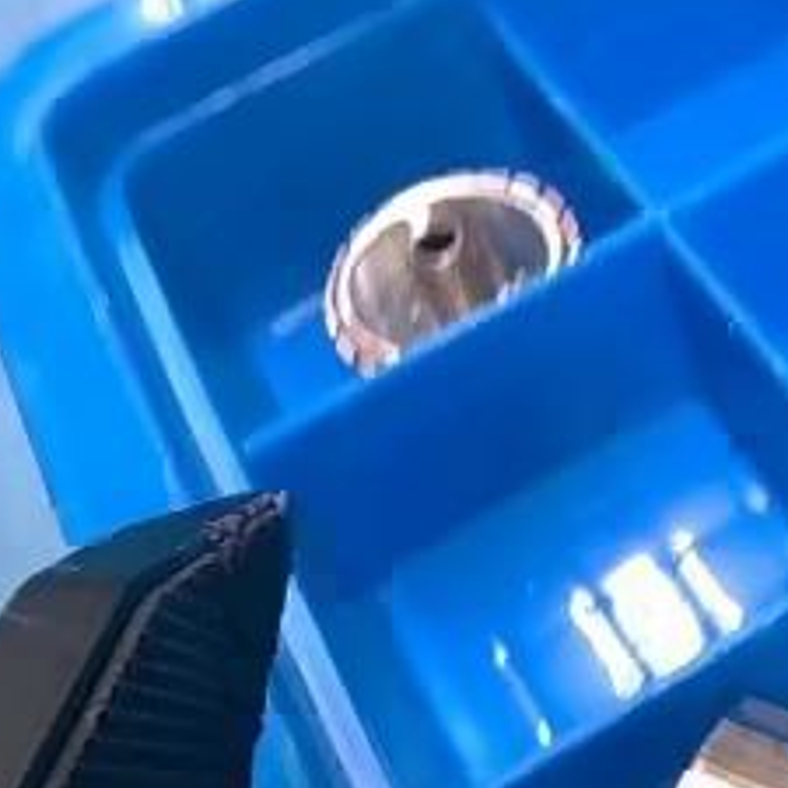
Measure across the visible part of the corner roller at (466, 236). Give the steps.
True size ≈ 3.2 cm
Opposite edges: (326, 318), (547, 190)
Size in pixels = sqrt((547 - 326)^2 + (318 - 190)^2) = 255 px
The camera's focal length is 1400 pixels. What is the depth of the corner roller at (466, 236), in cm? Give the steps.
Depth = focal length * true size / size in pixels = 1400 * 3.2 / 255 = 17.6 cm
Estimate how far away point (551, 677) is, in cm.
16.5
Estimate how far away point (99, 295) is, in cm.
14.8
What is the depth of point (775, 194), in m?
0.17
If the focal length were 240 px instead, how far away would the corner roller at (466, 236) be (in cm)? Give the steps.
Depth = focal length * true size / size in pixels = 240 * 3.2 / 255 = 3.0 cm
